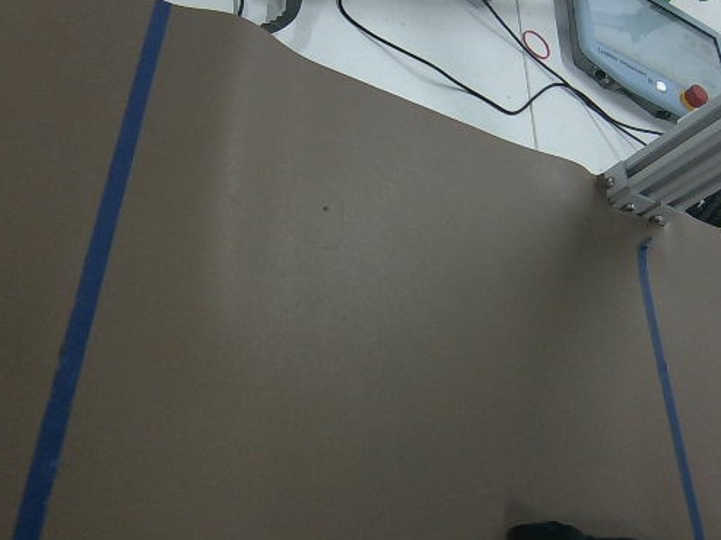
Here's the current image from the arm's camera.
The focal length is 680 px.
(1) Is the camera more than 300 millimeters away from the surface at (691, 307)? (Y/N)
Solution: Y.
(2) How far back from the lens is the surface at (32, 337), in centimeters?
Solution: Roughly 30.4 centimeters.
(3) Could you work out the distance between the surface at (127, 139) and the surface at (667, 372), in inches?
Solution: Roughly 16.0 inches.
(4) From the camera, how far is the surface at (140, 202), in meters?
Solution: Roughly 0.357 meters.
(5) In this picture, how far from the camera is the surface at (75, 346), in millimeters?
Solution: Roughly 312 millimeters.
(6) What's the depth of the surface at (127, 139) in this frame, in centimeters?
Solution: Roughly 36.9 centimeters.
